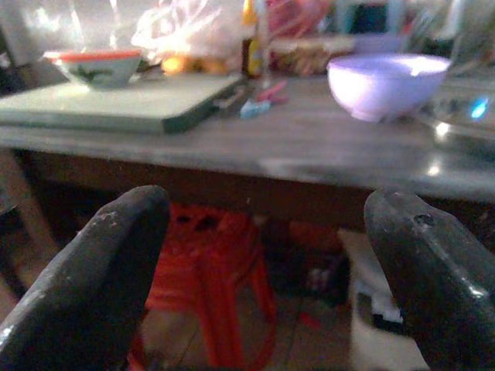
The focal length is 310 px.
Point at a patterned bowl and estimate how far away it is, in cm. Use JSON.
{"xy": [93, 66], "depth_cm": 49.3}
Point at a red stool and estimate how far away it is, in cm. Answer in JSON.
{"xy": [216, 256], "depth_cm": 56.5}
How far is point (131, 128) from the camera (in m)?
0.389
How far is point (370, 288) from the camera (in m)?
0.718
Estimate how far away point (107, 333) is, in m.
0.062
